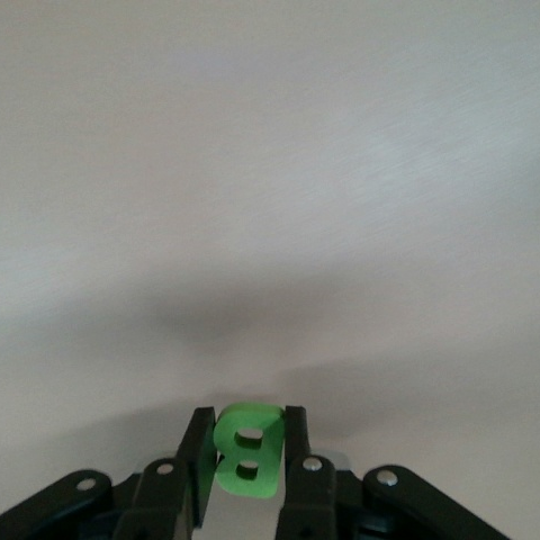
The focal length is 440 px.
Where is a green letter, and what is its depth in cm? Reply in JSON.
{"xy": [246, 473], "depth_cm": 14.5}
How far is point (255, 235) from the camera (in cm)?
18.6
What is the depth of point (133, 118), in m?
0.186
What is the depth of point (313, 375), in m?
0.189
